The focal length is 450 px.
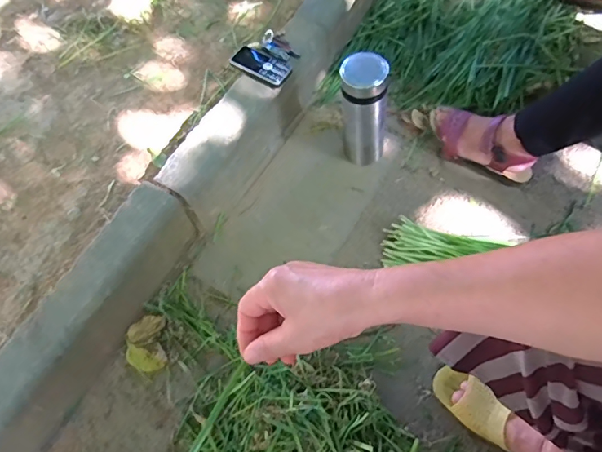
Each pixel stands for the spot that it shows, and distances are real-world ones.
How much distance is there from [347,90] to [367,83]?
36mm

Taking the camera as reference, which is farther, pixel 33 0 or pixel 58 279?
pixel 33 0

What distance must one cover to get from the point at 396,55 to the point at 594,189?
52.5 cm

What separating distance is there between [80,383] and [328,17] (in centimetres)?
89.9

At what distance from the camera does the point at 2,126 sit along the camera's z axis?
1002mm

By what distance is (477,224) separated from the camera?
0.878 meters

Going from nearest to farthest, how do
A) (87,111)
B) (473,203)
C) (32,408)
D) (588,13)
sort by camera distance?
(32,408) → (473,203) → (87,111) → (588,13)

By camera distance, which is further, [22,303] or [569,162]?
[569,162]

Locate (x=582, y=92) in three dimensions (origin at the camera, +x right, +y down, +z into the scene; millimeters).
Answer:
(466, -221, 751)

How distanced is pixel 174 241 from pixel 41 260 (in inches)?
9.32

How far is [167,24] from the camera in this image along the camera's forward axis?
112.6 cm

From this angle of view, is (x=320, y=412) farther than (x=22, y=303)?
No

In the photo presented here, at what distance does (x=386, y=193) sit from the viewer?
3.051 feet

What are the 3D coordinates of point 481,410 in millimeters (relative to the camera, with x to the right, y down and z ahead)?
(279, 285, 699)

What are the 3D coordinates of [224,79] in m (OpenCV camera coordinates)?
(-0.171, -0.328, 1.016)

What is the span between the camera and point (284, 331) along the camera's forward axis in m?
0.359

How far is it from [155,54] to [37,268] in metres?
0.566

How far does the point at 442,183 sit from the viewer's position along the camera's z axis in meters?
0.930

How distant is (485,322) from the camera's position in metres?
0.327

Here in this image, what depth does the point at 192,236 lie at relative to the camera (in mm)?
900

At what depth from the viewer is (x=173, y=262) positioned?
87.8cm

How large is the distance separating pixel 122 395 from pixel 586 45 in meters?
1.250

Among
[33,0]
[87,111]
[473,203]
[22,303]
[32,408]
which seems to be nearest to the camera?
[32,408]
